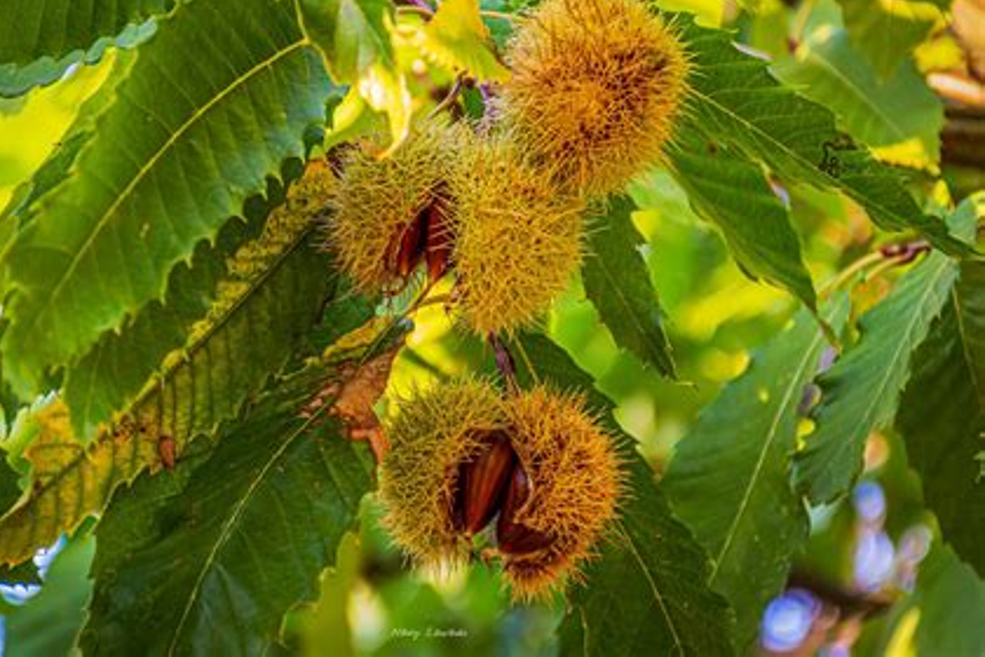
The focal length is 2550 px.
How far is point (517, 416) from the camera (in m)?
0.684
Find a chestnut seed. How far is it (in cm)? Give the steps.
Pixel: (484, 484)
Edges: (465, 533), (503, 432)
Apparent size = √((503 - 465)² + (533 - 432)²) = 108 px
Real size ≈ 2.8 cm
Depth = focal length × real size / apparent size = 2550 × 2.8 / 108 = 66.1 cm
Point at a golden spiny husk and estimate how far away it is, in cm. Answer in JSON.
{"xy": [594, 85], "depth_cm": 66.1}
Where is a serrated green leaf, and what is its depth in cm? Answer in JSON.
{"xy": [165, 404], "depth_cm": 69.6}
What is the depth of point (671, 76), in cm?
67.0
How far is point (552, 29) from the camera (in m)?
0.665
